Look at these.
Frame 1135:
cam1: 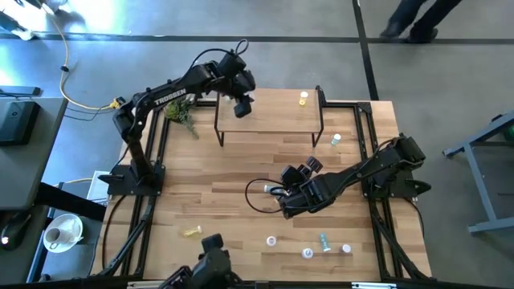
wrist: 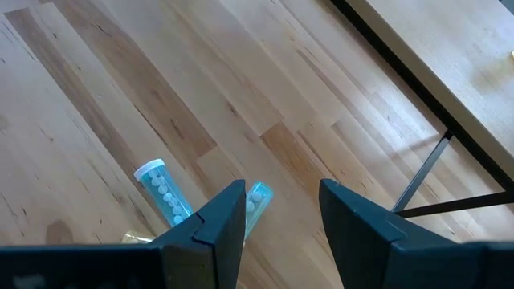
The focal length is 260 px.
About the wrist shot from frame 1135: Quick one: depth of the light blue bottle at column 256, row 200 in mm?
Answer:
256
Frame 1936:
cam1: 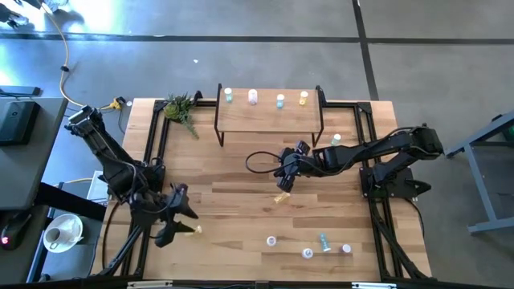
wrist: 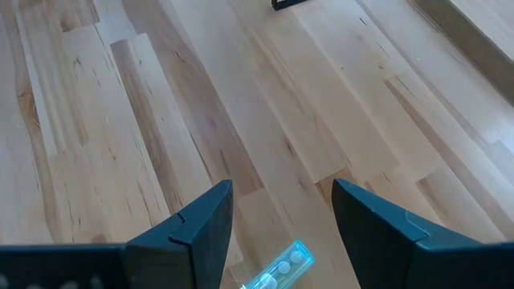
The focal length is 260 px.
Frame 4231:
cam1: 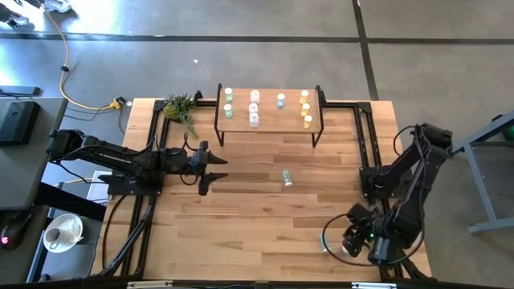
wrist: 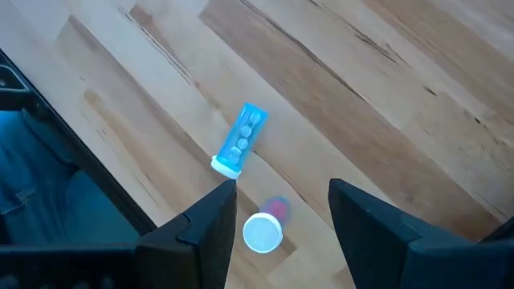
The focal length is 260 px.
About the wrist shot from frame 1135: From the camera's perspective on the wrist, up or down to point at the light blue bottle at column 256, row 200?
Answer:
down
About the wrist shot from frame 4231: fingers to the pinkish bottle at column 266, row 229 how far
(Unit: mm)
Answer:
78
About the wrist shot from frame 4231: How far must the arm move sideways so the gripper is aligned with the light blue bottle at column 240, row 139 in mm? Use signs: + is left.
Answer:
+31
